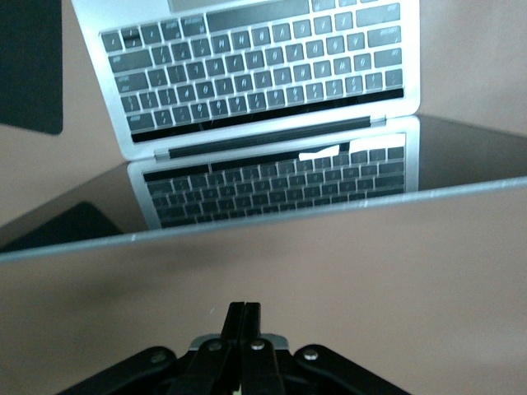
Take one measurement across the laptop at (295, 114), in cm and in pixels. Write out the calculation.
Actual size ≈ 30.1 cm
Opposite edges: (109, 114), (412, 114)
Size in the image = 412 − 109 = 303 px
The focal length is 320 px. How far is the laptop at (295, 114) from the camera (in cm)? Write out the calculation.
Distance from the camera = focal length × actual size / size in the image = 320 × 30.1 / 303 = 31.8 cm
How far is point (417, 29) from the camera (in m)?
0.29
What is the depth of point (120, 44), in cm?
29.2
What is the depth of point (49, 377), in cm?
44.1
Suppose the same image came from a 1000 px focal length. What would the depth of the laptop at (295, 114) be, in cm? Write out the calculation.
Distance from the camera = focal length × actual size / size in the image = 1000 × 30.1 / 303 = 99.3 cm
